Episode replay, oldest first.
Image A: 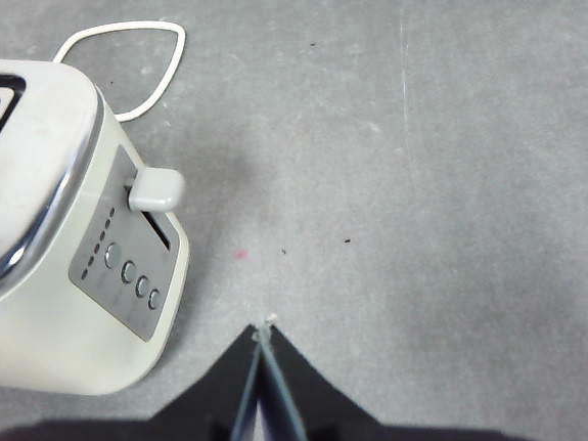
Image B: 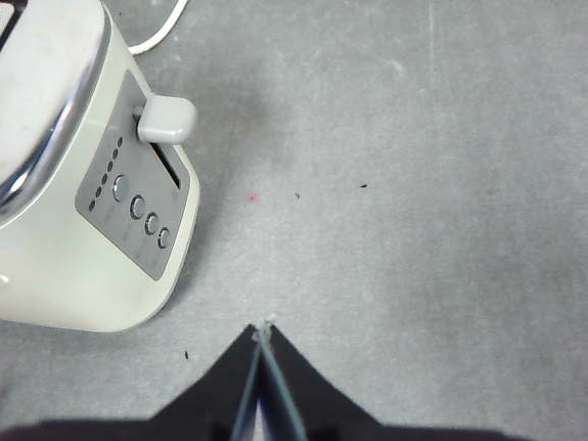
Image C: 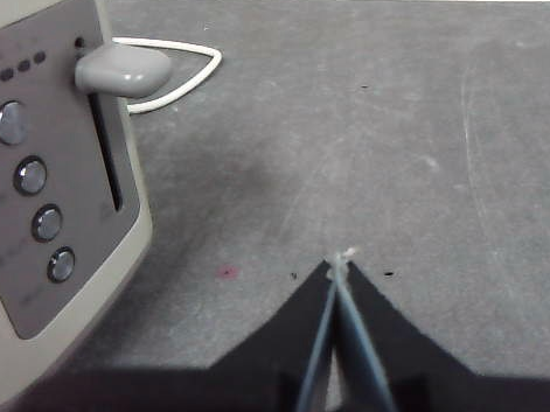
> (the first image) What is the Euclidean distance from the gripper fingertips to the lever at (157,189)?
15.2 centimetres
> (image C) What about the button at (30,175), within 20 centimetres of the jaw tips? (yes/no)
Yes
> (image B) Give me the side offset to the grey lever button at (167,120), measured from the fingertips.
5.4 centimetres left
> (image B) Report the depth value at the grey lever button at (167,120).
24.5 centimetres
